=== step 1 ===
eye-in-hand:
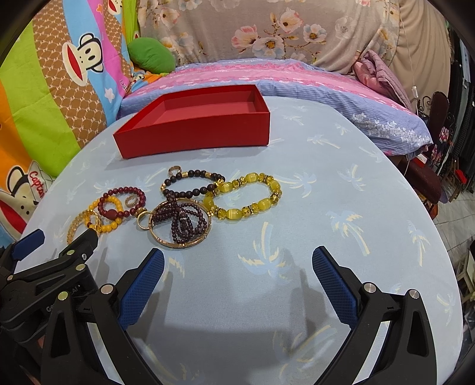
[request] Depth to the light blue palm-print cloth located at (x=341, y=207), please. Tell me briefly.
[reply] Roughly 0.172 m.
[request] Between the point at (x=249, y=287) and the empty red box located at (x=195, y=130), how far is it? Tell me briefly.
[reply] That's roughly 0.203 m.
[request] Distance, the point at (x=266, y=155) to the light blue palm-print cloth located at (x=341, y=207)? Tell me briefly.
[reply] ~0.120 m
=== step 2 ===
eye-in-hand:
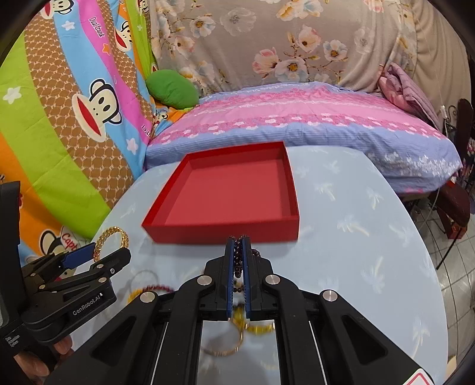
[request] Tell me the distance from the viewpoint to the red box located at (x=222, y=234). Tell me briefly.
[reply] Approximately 0.251 m.
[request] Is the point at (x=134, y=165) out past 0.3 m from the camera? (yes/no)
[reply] yes
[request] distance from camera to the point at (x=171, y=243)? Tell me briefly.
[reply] Approximately 0.289 m.
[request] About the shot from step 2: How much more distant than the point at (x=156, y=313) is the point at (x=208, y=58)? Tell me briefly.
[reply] About 0.878 m.
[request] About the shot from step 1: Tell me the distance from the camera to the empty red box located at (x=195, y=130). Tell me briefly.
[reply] 0.234 m from the camera.
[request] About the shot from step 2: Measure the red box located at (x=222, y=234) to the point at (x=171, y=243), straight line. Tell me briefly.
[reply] Approximately 0.103 m.
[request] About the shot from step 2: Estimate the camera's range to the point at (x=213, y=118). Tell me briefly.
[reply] Its depth is about 0.701 m.
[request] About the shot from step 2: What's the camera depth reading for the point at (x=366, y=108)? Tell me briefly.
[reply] Depth: 0.603 m.
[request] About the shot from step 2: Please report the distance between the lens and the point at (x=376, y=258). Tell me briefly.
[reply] Maybe 0.191 m.
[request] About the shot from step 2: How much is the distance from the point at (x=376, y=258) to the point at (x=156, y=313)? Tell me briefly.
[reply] Somewhere around 0.263 m.
